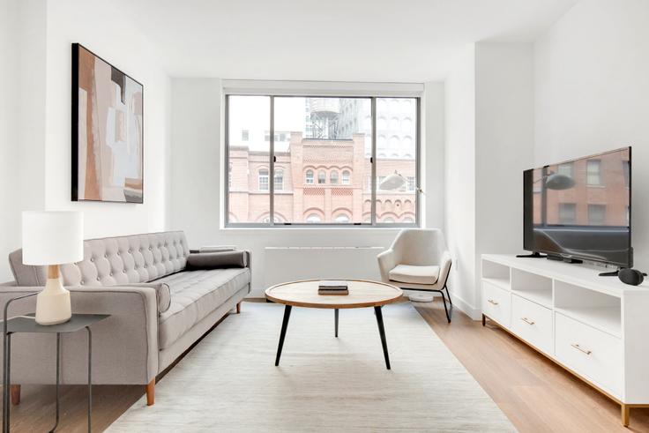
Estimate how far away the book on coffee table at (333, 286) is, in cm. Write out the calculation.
Edges: (317, 287), (348, 287)
True size ~ 21.9 cm
Size in pixels = 348 - 317 = 31 px
Focal length ~ 390 px
Depth = focal length * true size / size in pixels = 390 * 21.9 / 31 = 275.5 cm
